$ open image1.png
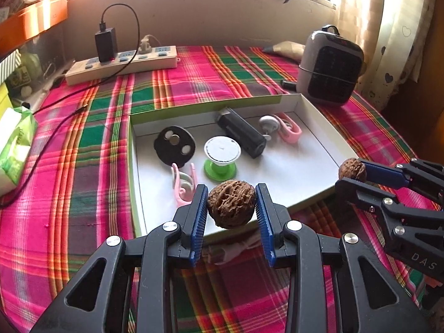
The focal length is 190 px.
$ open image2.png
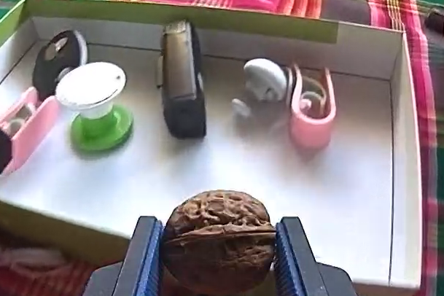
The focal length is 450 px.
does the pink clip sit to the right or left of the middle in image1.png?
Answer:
Right.
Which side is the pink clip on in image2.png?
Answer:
Right.
